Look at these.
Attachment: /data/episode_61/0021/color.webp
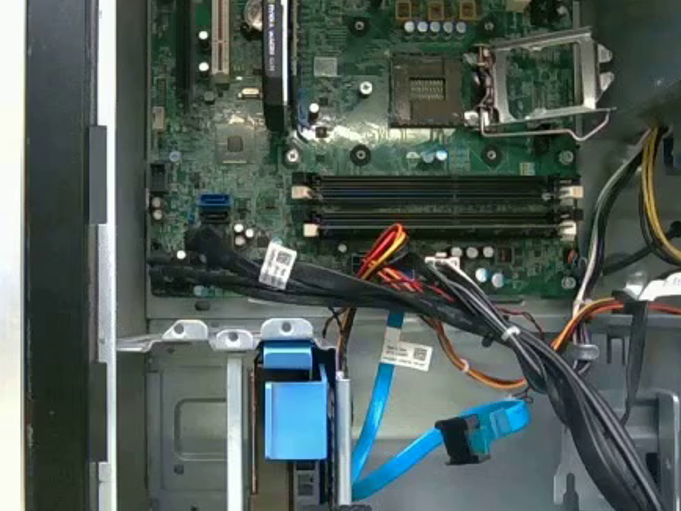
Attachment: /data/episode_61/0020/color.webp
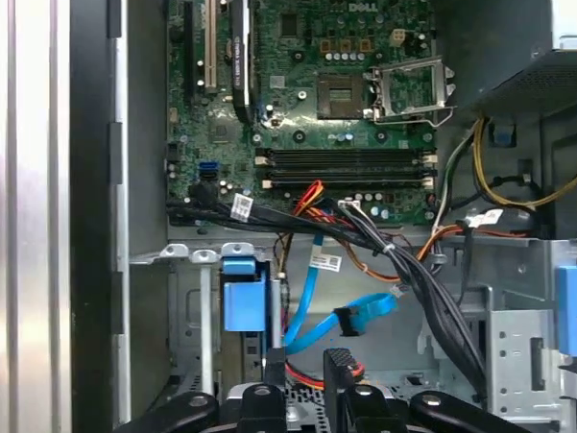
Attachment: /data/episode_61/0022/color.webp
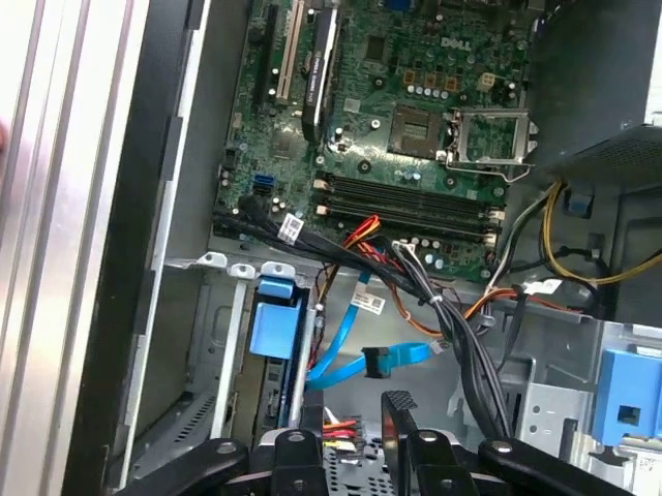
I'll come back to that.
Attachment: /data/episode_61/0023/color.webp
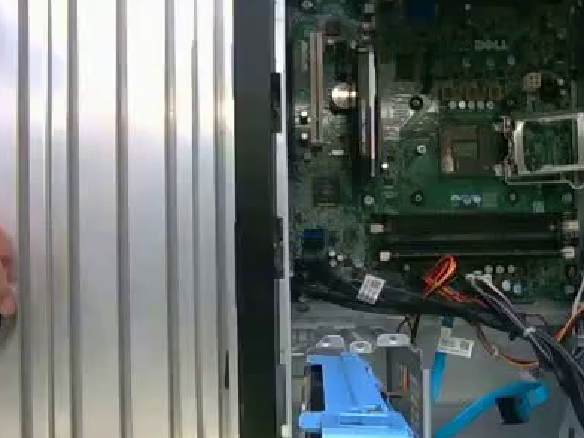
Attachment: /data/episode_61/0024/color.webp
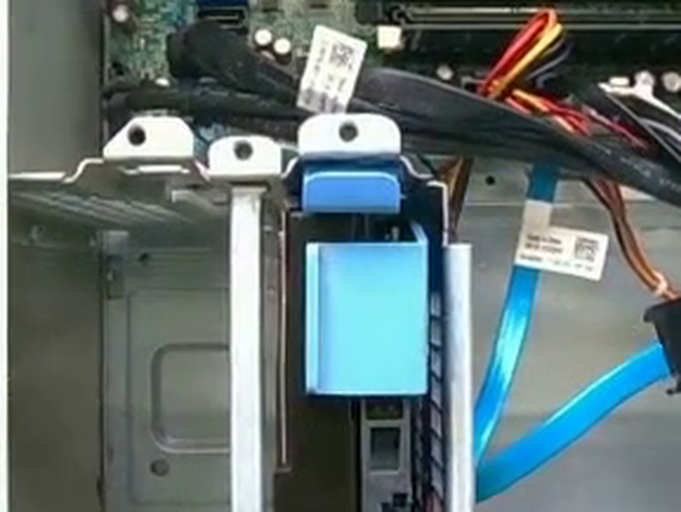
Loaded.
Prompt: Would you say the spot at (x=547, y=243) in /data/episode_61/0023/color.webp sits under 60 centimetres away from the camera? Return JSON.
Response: {"estimate": true}

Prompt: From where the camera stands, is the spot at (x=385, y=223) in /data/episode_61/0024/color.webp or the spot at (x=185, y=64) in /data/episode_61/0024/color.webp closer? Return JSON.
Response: {"estimate": "spot at (x=385, y=223) in /data/episode_61/0024/color.webp"}

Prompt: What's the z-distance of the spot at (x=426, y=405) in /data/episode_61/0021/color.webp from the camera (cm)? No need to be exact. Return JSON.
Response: {"estimate_cm": 37}

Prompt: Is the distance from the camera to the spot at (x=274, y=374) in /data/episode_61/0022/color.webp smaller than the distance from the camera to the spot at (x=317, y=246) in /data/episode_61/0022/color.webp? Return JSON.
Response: {"estimate": true}

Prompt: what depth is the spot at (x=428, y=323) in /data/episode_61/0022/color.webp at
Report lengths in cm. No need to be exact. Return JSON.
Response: {"estimate_cm": 36}

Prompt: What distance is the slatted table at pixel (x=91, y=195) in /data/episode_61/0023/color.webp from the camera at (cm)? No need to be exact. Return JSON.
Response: {"estimate_cm": 49}

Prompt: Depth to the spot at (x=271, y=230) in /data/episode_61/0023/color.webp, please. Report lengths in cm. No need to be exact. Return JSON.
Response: {"estimate_cm": 31}

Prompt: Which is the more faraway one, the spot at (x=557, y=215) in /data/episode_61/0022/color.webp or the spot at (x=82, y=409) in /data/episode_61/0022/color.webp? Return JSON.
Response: {"estimate": "spot at (x=557, y=215) in /data/episode_61/0022/color.webp"}

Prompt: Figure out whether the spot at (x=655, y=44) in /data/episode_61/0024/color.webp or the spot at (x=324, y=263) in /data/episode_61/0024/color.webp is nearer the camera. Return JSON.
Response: {"estimate": "spot at (x=324, y=263) in /data/episode_61/0024/color.webp"}

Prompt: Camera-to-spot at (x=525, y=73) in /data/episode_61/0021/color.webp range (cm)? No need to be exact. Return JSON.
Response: {"estimate_cm": 38}

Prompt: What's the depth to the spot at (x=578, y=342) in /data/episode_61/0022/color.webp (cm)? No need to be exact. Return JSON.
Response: {"estimate_cm": 23}

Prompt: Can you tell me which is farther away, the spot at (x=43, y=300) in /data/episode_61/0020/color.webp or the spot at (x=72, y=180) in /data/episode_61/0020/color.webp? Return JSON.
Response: {"estimate": "spot at (x=43, y=300) in /data/episode_61/0020/color.webp"}

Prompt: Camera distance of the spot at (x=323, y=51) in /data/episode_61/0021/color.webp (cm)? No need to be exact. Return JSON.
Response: {"estimate_cm": 37}

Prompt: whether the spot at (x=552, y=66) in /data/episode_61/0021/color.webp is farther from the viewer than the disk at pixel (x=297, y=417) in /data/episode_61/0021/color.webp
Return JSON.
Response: {"estimate": true}

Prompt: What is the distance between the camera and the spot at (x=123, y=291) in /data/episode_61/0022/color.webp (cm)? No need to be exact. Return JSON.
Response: {"estimate_cm": 19}

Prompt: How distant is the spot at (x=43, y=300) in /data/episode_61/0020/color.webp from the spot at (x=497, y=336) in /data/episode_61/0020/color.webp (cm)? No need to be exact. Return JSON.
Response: {"estimate_cm": 38}

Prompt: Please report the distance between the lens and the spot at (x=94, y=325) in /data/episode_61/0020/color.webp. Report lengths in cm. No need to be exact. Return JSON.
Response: {"estimate_cm": 19}

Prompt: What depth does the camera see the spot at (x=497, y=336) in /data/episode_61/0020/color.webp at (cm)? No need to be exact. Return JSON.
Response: {"estimate_cm": 20}

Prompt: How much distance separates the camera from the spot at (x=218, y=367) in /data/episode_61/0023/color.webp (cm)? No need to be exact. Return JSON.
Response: {"estimate_cm": 48}

